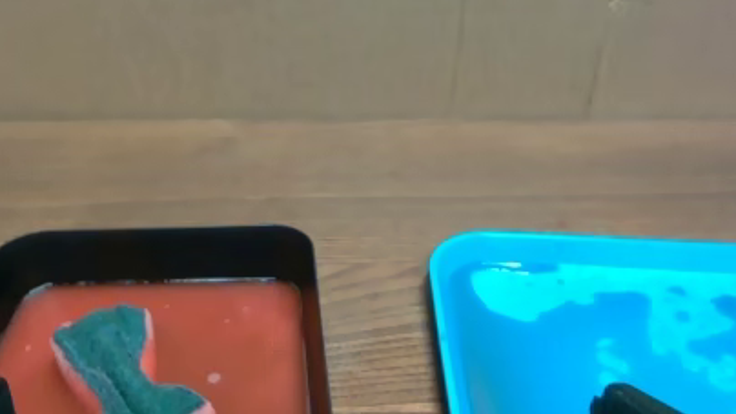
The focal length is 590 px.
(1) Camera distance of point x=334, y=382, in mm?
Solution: 315 mm from the camera.
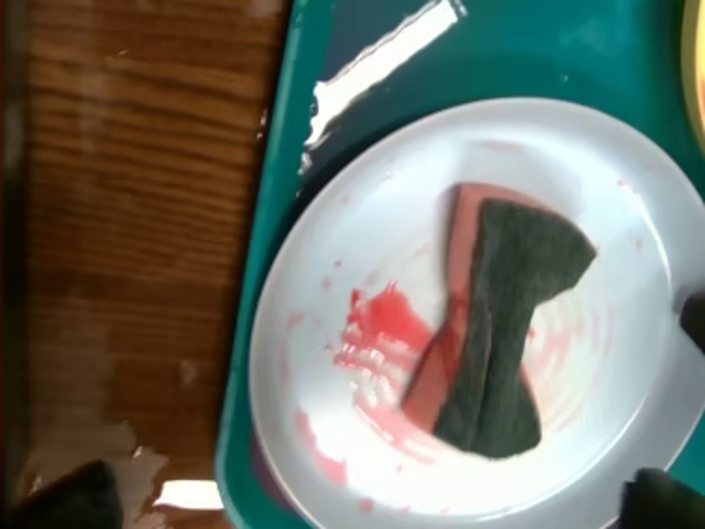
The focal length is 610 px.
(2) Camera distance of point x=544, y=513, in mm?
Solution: 257 mm from the camera.
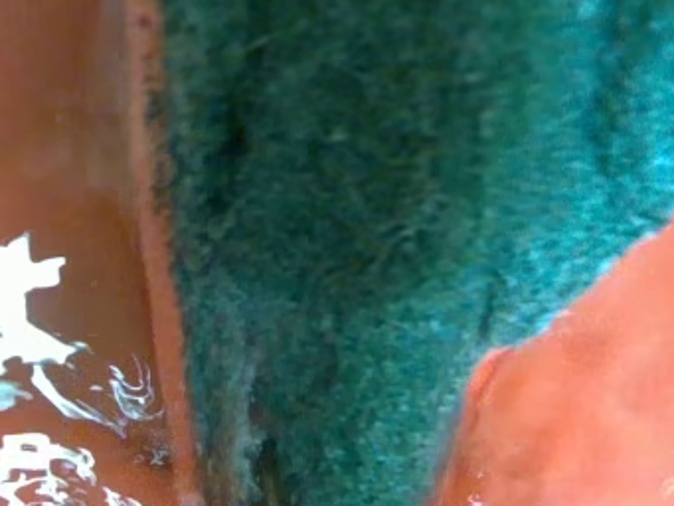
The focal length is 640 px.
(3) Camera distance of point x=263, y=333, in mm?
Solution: 73 mm from the camera.
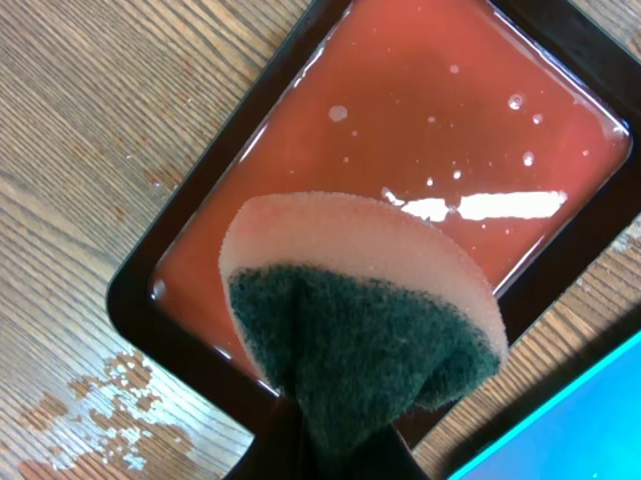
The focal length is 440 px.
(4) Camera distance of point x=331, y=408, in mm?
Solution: 68 mm from the camera.
